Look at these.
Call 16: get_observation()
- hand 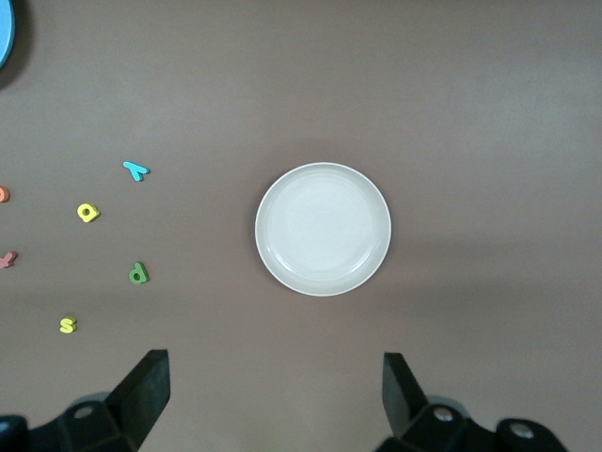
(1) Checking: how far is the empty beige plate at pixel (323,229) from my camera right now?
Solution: That's 551mm.
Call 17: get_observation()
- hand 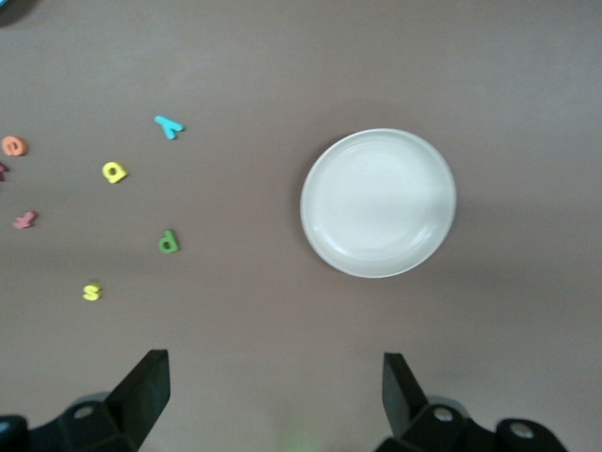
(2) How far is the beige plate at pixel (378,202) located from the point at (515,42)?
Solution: Around 253mm.
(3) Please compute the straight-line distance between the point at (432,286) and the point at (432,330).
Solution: About 74mm.
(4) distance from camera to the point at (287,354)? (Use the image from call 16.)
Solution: I'd say 593mm.
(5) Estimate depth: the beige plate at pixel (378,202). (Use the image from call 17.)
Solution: Looks like 492mm.
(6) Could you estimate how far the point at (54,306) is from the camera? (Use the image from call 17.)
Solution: Around 555mm.
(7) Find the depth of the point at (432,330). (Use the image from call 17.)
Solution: The point at (432,330) sits about 550mm away.
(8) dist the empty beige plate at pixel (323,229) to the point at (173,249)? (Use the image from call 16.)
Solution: approx 232mm
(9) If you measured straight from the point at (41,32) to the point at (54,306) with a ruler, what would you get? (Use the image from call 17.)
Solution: The distance is about 383mm.
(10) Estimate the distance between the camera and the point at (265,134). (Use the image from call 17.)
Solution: I'd estimate 474mm.
